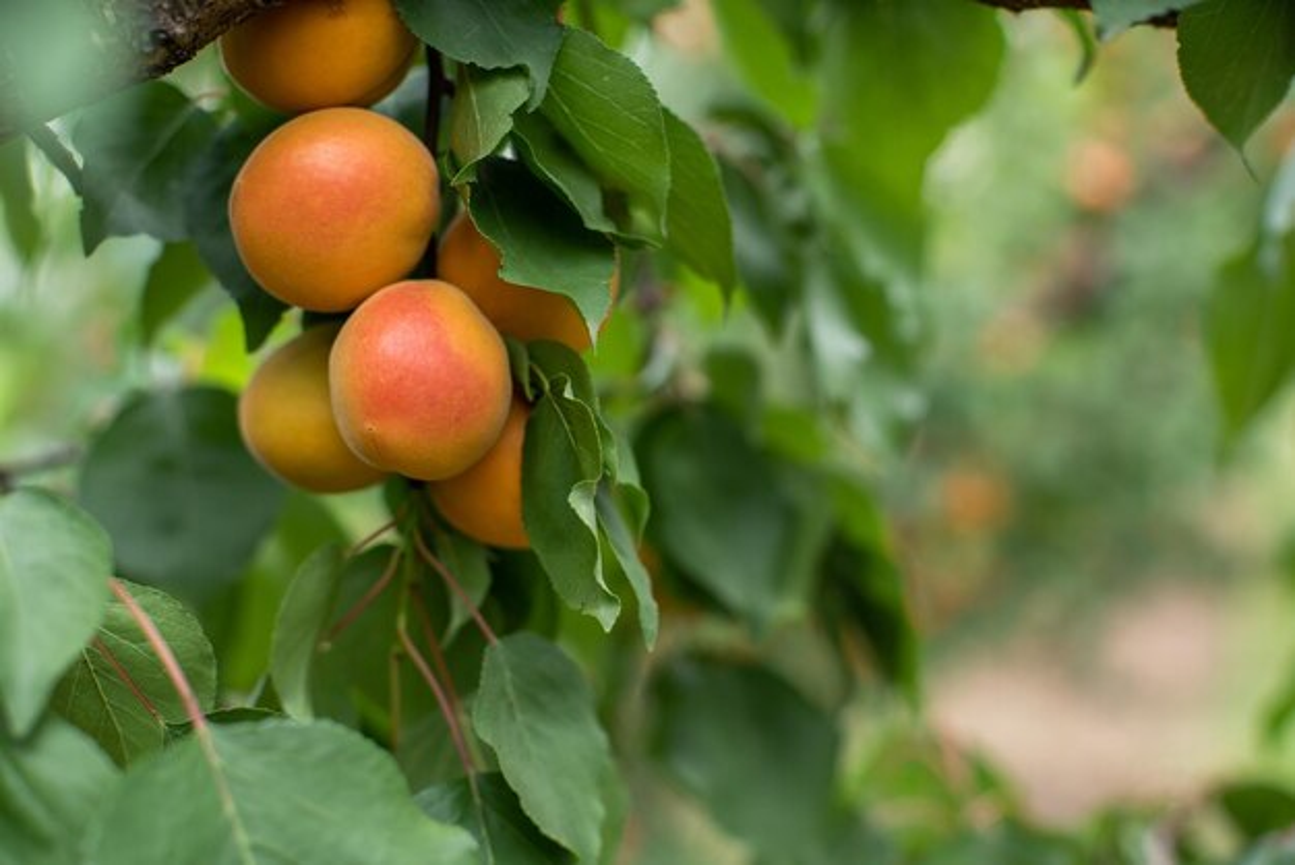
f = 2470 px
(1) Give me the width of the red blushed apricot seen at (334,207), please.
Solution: 0.048 m
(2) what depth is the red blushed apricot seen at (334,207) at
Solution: 0.553 m
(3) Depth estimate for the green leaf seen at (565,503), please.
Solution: 0.557 m
